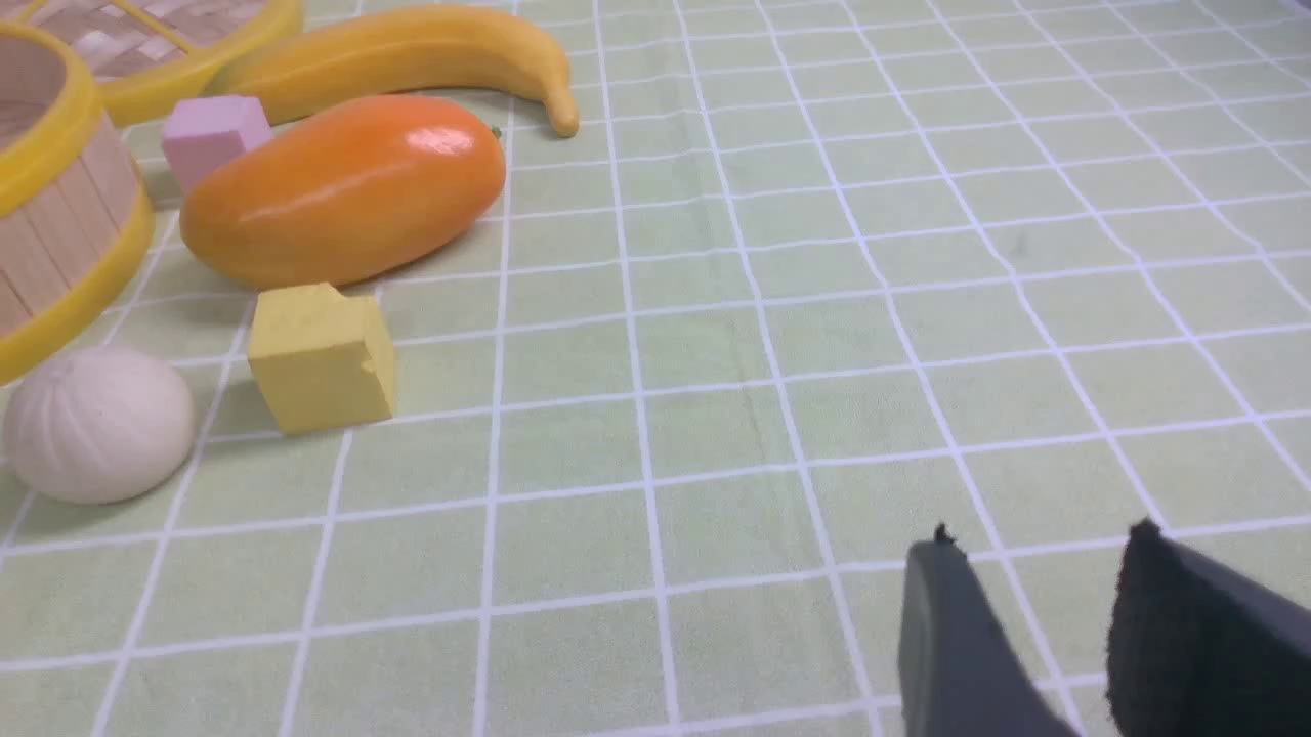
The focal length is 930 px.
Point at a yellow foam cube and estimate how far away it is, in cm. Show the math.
Pixel: (323, 357)
Endpoints: (309, 285), (334, 428)
Size in the image = sqrt((334 - 309)^2 + (428 - 285)^2) = 145 px
Actual size ≈ 4.8 cm
Depth = focal length * actual size / size in the image = 930 * 4.8 / 145 = 30.8 cm
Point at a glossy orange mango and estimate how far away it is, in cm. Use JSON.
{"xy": [341, 188], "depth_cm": 34.3}
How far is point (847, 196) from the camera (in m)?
0.40
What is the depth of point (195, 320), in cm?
35.7
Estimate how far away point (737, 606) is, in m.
0.25
